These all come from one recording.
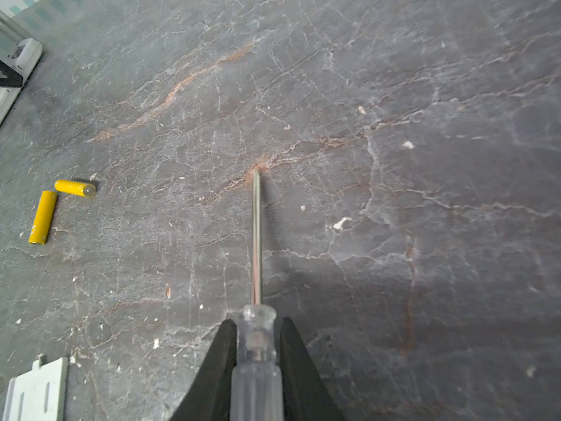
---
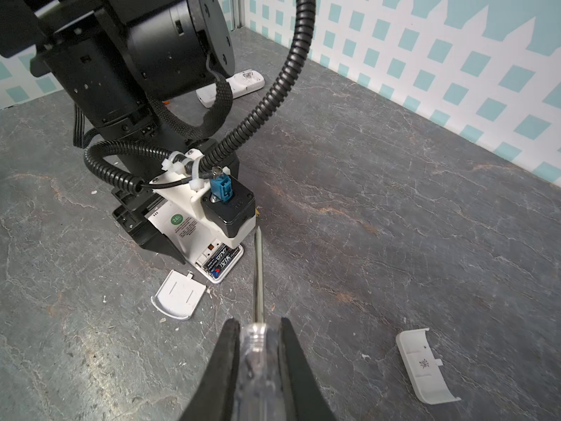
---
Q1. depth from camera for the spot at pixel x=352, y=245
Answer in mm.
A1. 318 millimetres

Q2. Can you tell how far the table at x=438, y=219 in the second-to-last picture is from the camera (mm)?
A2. 105 millimetres

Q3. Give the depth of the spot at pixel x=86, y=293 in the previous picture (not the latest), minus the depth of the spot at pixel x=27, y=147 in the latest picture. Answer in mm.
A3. -228 millimetres

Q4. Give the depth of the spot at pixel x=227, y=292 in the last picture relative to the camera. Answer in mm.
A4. 272 millimetres

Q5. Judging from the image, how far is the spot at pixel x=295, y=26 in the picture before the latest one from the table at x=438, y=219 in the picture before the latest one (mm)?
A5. 149 millimetres

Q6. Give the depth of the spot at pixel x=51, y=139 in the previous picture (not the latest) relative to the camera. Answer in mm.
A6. 227 millimetres

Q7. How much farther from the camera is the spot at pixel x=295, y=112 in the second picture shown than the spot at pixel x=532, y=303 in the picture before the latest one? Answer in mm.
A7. 380 millimetres

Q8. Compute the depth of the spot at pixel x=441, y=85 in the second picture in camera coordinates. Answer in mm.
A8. 469 millimetres

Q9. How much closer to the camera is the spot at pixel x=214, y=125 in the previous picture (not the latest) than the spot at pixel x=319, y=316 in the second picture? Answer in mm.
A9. 108 millimetres

